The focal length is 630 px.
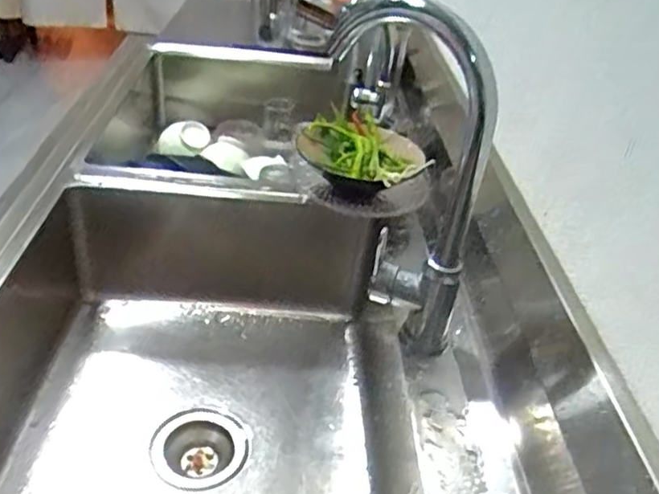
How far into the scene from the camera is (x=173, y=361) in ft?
2.663

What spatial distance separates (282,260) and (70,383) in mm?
317

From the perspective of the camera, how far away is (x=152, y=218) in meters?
0.854

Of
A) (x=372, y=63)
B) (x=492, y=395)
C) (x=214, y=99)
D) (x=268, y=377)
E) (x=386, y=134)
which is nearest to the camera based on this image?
(x=492, y=395)

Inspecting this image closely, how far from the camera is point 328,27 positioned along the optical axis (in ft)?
4.409

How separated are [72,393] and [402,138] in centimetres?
54.5

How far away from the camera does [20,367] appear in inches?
33.38

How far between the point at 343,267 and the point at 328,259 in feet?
0.081

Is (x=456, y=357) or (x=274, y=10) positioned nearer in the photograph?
(x=456, y=357)

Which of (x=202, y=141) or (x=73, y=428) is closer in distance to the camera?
(x=73, y=428)

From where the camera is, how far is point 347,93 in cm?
116.8

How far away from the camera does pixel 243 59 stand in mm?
1367

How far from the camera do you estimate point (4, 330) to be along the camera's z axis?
86.7 cm

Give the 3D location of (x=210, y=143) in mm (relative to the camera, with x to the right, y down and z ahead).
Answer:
(-227, -197, 1195)

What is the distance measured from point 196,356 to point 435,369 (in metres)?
0.360

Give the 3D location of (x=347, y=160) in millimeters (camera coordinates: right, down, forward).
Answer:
(25, -119, 857)

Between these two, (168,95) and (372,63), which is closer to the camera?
(372,63)

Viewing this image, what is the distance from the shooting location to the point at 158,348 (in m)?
0.833

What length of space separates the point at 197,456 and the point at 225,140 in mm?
641

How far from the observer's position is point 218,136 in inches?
47.24

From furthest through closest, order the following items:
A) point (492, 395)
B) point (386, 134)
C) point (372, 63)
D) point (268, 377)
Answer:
point (372, 63) → point (386, 134) → point (268, 377) → point (492, 395)

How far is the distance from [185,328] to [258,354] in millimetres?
110

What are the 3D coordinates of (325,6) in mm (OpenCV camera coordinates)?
(-10, -553, 1442)
